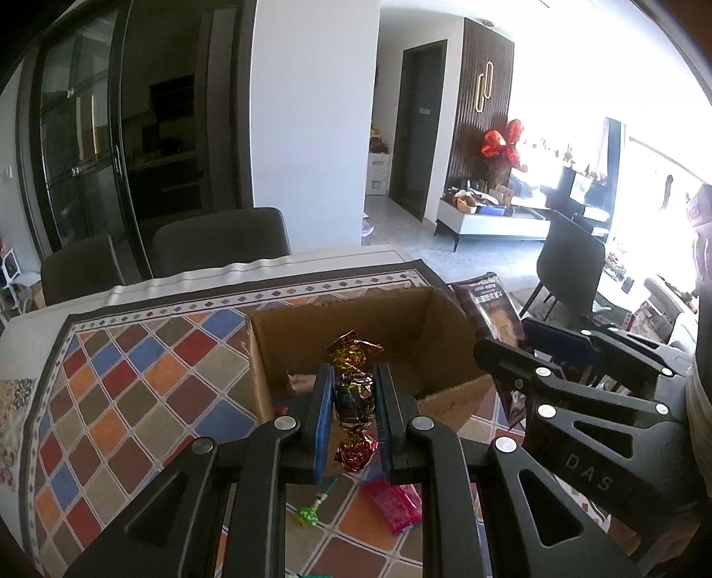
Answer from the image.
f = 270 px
[request] Under 6m from the camera, the spot at pixel x=434, y=199? (yes/no)
[reply] yes
[request] Depth estimate for the spot at pixel x=364, y=149, please.
[reply] 1.27m
[request] How far from the camera would you say the spot at pixel x=168, y=336 is?
[reply] 0.43m
[request] The spot at pixel x=513, y=140 is less than 4m from camera, true? (yes/no)
[reply] yes
